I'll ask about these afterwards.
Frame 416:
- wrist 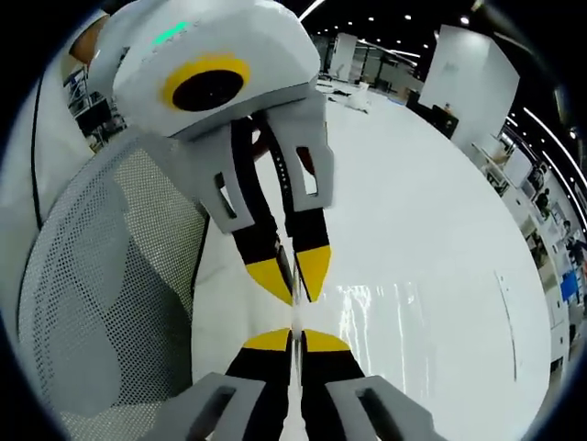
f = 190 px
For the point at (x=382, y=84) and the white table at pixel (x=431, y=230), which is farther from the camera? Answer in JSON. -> {"value": "point at (x=382, y=84)"}
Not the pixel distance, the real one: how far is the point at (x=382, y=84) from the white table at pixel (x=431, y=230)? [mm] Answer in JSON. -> {"value_mm": 5384}
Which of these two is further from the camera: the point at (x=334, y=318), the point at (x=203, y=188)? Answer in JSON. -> {"value": "point at (x=334, y=318)"}
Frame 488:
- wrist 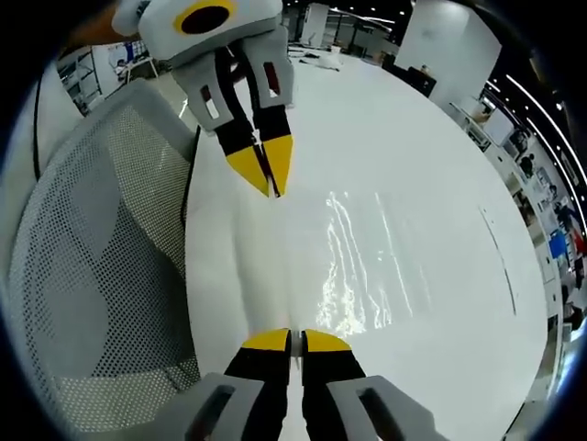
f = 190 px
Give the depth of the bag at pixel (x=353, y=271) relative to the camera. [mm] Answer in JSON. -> {"value_mm": 198}
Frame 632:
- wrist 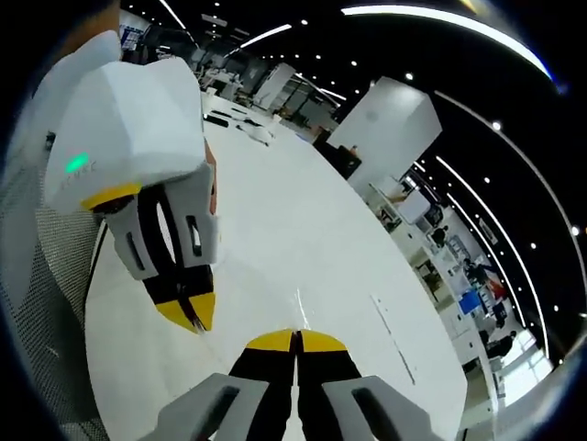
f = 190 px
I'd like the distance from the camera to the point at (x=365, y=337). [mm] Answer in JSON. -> {"value_mm": 351}
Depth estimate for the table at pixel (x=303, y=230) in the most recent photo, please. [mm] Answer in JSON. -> {"value_mm": 496}
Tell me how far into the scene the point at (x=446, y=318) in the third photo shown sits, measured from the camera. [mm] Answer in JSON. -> {"value_mm": 1530}
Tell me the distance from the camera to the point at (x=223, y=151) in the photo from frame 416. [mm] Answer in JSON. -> {"value_mm": 90}
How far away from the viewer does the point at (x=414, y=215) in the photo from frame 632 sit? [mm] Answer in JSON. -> {"value_mm": 2001}
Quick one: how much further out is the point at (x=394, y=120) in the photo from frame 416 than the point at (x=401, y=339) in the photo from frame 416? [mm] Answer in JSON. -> {"value_mm": 536}
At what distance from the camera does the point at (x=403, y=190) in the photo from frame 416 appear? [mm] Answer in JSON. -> {"value_mm": 356}
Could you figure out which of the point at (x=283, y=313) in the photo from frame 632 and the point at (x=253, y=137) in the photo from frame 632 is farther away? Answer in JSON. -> {"value": "point at (x=253, y=137) in the photo from frame 632"}
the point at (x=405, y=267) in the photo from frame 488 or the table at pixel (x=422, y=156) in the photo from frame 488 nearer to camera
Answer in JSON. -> {"value": "point at (x=405, y=267) in the photo from frame 488"}
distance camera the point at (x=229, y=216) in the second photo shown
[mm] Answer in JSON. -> {"value_mm": 209}
